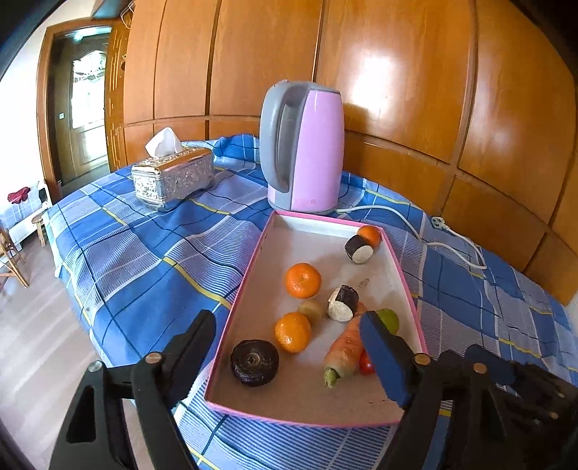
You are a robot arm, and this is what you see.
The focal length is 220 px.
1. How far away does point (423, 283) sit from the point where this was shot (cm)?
29.9
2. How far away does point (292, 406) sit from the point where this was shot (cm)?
15.0
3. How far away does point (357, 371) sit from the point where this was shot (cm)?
17.8
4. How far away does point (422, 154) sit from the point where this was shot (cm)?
42.2
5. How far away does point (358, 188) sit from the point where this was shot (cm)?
52.1
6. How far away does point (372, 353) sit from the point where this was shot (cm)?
9.1
